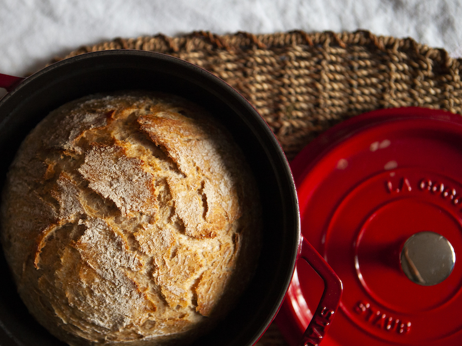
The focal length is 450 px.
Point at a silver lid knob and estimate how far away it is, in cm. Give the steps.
Position in the image: (427, 258)
Edge pixels: (401, 251), (454, 265)
Apparent size = √((454 − 401)² + (265 − 251)²) = 55 px
Real size ≈ 4.1 cm
Distance from the camera = focal length × real size ÷ apparent size = 450 × 4.1 ÷ 55 = 33.5 cm
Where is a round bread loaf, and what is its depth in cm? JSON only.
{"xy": [128, 221], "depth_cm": 29.3}
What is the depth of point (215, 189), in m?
0.308
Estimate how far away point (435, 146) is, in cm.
38.1
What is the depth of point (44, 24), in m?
0.406
